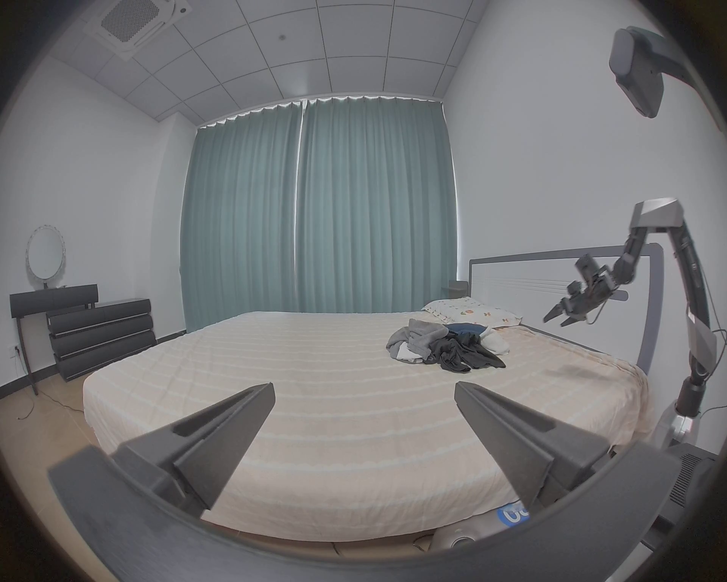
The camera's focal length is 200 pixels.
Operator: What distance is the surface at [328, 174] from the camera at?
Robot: The depth is 1.86m.
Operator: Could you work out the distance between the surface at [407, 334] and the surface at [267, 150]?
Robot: My estimate is 2.43m.
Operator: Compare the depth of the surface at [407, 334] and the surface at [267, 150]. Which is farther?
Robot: My answer is the surface at [267, 150].
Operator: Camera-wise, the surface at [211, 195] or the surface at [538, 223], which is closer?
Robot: That's the surface at [538, 223].
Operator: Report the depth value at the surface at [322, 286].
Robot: The depth is 1.98m.
